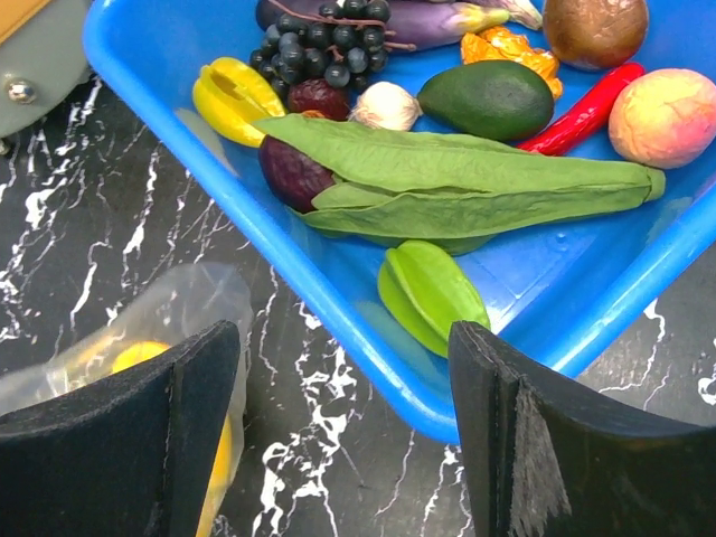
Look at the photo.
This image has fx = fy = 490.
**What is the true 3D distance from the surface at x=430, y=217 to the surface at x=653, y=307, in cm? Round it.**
17

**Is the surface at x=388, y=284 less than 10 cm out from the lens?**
Nope

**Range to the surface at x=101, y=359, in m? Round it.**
0.43

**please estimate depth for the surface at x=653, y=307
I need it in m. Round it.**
0.33

